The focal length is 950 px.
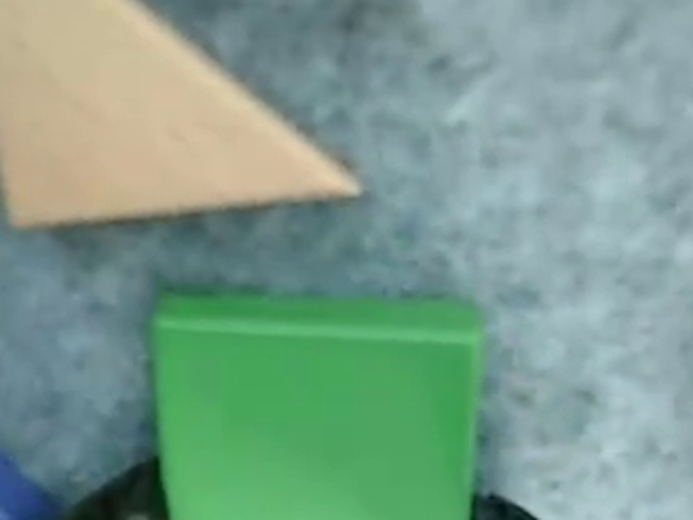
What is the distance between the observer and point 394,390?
3.90 inches

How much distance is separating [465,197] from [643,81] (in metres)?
0.021

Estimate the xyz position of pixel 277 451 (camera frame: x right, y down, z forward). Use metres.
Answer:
(-0.007, 0.021, 0.103)

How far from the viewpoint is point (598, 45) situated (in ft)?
0.318

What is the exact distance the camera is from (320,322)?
0.322 feet

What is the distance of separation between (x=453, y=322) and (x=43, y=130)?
0.045 meters

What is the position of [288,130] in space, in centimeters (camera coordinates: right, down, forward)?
(-0.6, -1.2, 9.1)

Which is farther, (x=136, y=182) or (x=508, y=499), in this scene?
(x=508, y=499)

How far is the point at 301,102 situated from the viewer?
98mm

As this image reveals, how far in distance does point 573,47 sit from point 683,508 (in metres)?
0.058

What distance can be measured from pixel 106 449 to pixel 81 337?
1.5cm

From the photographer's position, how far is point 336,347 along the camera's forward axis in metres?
0.098

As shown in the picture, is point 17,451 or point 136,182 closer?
point 136,182

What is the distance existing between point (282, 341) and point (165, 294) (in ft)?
0.052

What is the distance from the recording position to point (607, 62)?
0.097 m

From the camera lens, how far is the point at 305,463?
0.338 ft

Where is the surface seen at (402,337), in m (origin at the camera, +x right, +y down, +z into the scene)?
(0.006, 0.008, 0.097)

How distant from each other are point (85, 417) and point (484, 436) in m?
0.048

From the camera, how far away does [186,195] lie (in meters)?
0.092

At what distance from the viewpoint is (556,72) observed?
98 millimetres
